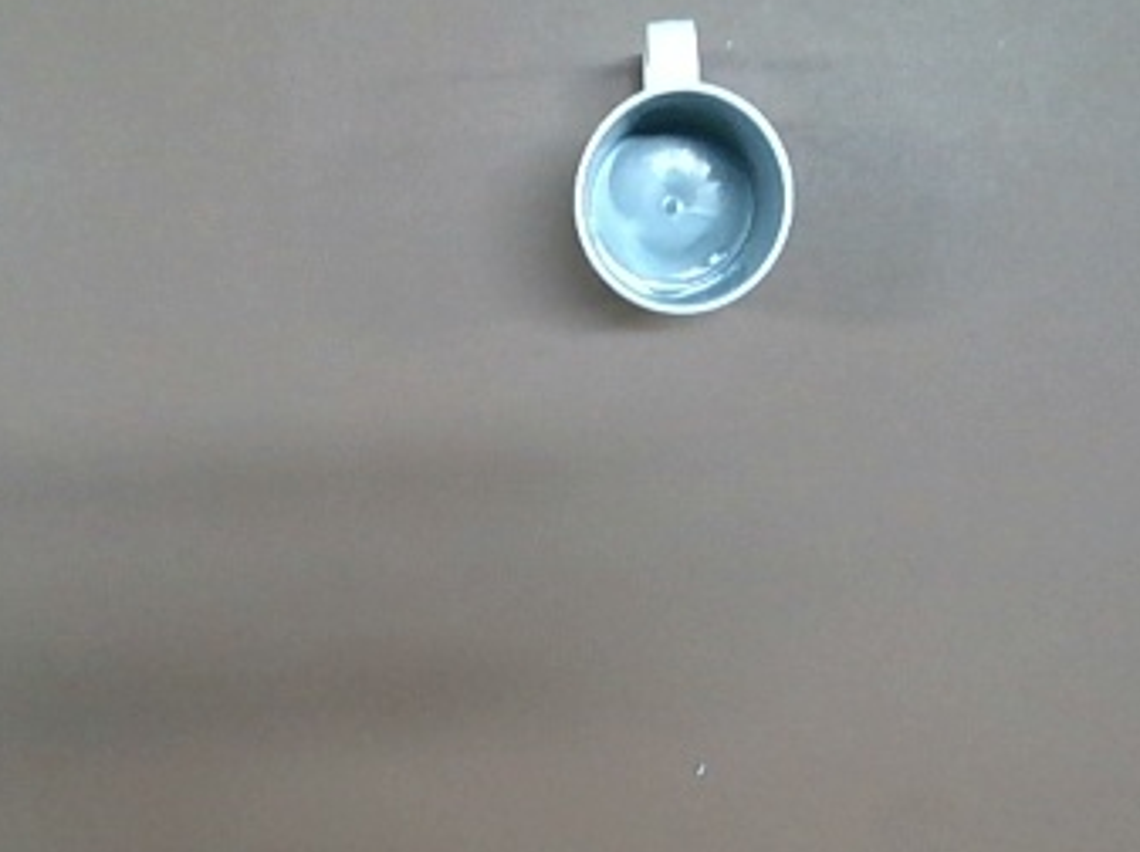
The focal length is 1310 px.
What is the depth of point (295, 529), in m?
0.618
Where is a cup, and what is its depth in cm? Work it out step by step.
Location: (688, 191)
Opposite edges: (630, 302), (737, 94)
Span in pixels = sqrt((737 - 630)**2 + (302 - 94)**2) = 234 px
Real span ~ 9.7 cm
Distance from the camera = focal length * real span / span in pixels = 1310 * 9.7 / 234 = 54.3 cm
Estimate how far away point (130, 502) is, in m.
0.616
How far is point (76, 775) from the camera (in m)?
0.651
